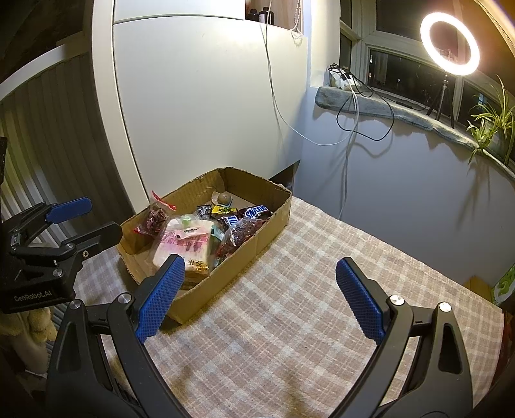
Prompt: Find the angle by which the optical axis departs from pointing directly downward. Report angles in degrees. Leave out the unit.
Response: 49

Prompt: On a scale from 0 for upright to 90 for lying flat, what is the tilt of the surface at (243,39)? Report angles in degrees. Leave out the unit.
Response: 1

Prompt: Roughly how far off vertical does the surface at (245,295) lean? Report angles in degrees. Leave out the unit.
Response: 90

